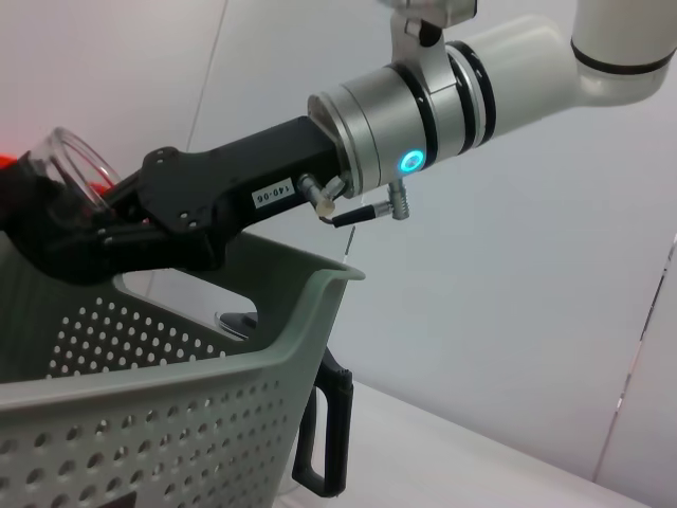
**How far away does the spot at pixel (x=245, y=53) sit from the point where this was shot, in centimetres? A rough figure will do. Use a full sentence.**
The z-distance from the camera to the spot at pixel (x=245, y=53) is 91 centimetres.

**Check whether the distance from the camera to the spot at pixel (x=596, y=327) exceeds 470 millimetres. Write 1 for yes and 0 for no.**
1

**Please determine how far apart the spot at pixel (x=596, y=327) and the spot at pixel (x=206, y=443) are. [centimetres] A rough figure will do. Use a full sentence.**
The actual distance between the spot at pixel (x=596, y=327) and the spot at pixel (x=206, y=443) is close to 65 centimetres.

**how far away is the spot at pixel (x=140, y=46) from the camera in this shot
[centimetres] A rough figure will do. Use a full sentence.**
The spot at pixel (x=140, y=46) has a depth from the camera of 79 centimetres.

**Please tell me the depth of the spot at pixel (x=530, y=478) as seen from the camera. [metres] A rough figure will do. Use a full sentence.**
From the viewpoint of this photo, the spot at pixel (x=530, y=478) is 0.70 metres away.

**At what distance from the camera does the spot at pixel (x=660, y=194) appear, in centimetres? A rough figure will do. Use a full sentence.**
Seen from the camera, the spot at pixel (x=660, y=194) lies at a depth of 76 centimetres.

